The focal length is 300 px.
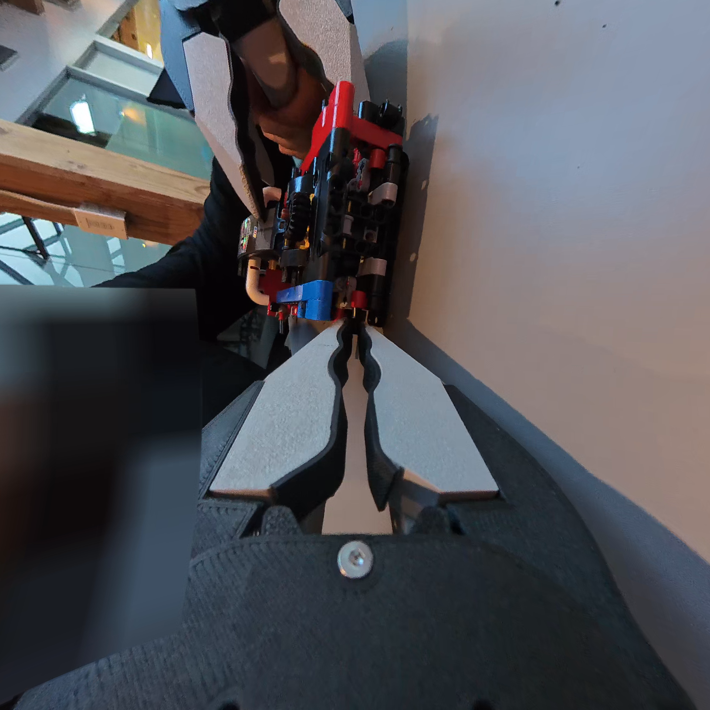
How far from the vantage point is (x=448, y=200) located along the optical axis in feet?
0.408

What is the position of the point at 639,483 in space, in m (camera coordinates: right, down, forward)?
(0.061, 0.028, 0.064)

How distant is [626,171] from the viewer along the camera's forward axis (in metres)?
0.070

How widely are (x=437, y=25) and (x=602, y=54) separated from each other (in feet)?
0.336

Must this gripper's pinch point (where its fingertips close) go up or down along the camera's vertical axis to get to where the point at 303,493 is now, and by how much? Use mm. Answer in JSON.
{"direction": "down", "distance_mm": 45}

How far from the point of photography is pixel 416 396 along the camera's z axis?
0.090 metres

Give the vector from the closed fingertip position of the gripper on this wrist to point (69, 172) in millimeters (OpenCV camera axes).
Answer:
(-753, -468, 633)

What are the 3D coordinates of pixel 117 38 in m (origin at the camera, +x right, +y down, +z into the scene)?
(-3.546, -4.715, 4.439)

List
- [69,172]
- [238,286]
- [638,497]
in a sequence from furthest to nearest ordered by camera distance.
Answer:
[69,172] > [238,286] > [638,497]

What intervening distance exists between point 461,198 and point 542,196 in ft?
0.118

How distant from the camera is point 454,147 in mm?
123

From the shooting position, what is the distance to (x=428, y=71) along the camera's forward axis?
0.143 meters

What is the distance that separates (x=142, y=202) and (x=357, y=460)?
42.23 inches

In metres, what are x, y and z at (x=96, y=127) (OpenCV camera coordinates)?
(-2.824, -2.492, 3.257)

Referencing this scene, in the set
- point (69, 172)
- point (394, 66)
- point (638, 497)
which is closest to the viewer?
point (638, 497)

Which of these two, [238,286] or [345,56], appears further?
[238,286]

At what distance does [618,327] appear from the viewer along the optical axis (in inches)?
2.73

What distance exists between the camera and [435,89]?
13.7cm

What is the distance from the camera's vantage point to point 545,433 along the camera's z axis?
83 mm

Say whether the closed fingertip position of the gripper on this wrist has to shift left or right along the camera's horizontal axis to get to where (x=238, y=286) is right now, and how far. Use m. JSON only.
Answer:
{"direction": "left", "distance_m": 0.168}

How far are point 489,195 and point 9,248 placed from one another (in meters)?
4.926

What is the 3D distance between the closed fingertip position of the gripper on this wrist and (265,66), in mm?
172

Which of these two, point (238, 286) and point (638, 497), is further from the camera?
point (238, 286)

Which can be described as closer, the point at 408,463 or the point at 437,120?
the point at 408,463

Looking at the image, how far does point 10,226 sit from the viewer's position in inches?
128.65

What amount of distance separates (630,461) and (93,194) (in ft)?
3.969

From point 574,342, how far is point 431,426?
43 millimetres
